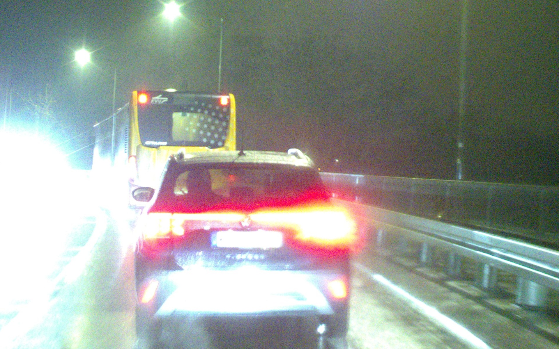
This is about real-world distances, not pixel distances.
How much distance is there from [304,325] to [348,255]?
0.59m

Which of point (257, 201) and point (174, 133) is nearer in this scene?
point (257, 201)

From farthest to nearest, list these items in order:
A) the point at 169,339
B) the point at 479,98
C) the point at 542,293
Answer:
the point at 479,98 > the point at 542,293 > the point at 169,339

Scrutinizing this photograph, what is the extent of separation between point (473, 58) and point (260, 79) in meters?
15.0

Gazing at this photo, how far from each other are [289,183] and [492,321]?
2757 mm

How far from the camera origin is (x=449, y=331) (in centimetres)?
868

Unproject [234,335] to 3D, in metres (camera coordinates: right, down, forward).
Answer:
(-0.31, 1.15, 7.01)

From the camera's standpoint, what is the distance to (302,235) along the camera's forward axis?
278 inches

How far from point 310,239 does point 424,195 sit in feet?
55.2

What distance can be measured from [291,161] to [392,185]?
18924mm

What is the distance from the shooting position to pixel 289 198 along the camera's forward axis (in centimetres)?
710

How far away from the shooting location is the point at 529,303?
29.8ft

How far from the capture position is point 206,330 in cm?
701

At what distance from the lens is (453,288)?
1094 centimetres

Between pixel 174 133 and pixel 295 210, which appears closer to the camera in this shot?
pixel 295 210

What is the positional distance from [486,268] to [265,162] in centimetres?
411

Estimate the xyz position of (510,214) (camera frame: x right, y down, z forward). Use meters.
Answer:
(4.24, 0.79, 18.19)

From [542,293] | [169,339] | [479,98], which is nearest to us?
[169,339]

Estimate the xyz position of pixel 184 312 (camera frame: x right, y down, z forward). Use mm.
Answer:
(-643, 975, 6907)

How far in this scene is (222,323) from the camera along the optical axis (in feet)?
22.7

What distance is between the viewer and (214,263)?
701 centimetres

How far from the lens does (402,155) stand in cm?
4942

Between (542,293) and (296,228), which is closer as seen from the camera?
(296,228)
